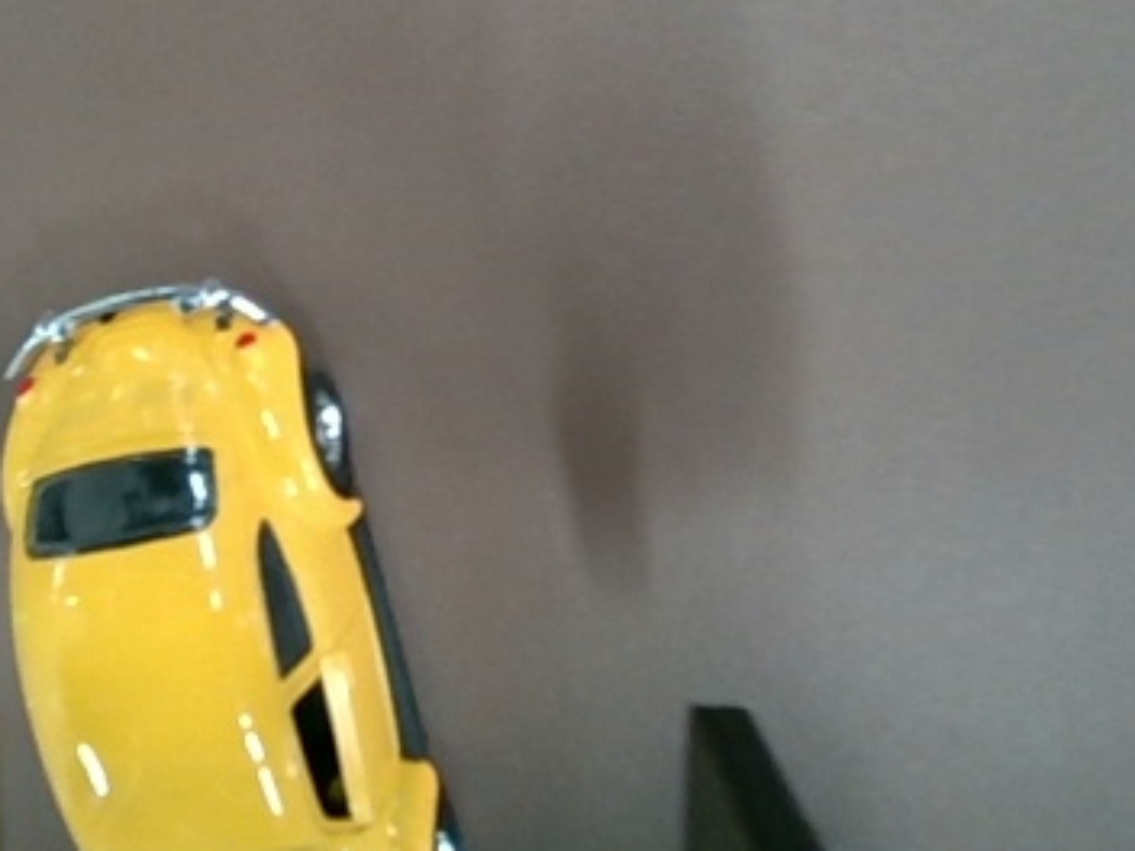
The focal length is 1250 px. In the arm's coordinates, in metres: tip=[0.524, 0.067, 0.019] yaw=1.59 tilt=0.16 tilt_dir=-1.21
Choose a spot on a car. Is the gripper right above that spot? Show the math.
Car: at (220, 643)
Spot straight below the gripper: (351, 739)
Gap right in the picture ≈ -0.013 m
Gap up in the picture ≈ 0.019 m
Picture right, in the arm's axes = (cos(yaw), sin(yaw)) = (cos(1.59), sin(1.59)) = (-0.019, 1.000)
Picture up, in the arm's axes = (-sin(yaw), cos(yaw)) = (-1.000, -0.019)
Move = gap right * picture right + gap up * picture up = -0.013 * (-0.019, 1.000) + 0.019 * (-1.000, -0.019) = (-0.019, -0.013) m
Goal = tip + move = (0.524, 0.067) + (-0.019, -0.013) = (0.505, 0.054) m
Length of the move = sqrt((-0.019)^2 + (-0.013)^2) = 0.023 m
Lined up (within 0.02 m)? 0.023 >= 0.02, so no
